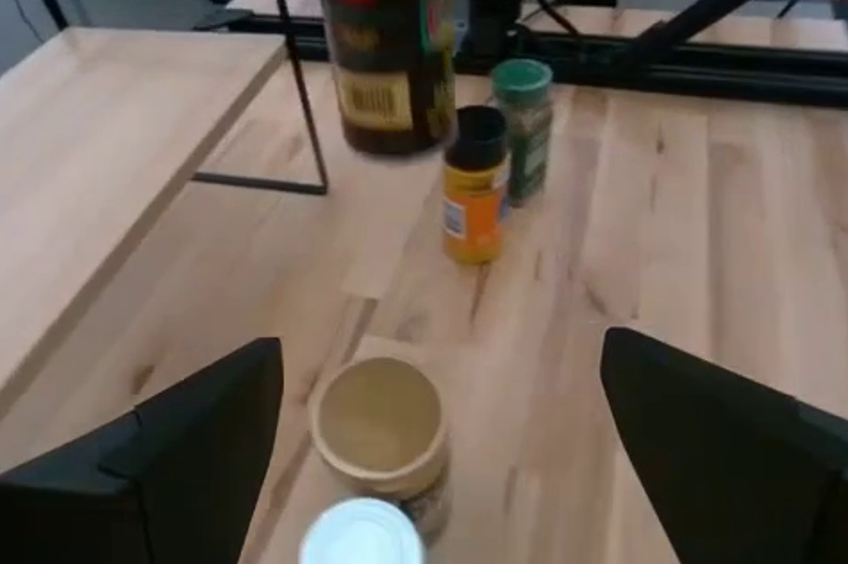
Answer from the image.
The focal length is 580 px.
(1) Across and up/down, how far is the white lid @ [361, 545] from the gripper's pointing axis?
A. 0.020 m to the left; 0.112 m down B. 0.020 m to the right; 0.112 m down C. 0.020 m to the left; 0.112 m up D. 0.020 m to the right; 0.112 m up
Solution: A.
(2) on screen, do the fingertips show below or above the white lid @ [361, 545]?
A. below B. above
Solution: B.
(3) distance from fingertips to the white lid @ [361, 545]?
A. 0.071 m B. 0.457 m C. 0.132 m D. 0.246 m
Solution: C.
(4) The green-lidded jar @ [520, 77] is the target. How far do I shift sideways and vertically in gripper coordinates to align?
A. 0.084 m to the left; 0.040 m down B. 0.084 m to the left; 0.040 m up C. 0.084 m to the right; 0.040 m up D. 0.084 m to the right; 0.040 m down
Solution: C.
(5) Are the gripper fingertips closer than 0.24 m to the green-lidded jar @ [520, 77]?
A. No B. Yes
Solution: A.
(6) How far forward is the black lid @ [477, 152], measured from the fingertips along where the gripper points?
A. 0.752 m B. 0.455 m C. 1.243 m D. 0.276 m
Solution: D.
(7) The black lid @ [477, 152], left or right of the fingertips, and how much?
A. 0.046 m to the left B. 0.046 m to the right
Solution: B.
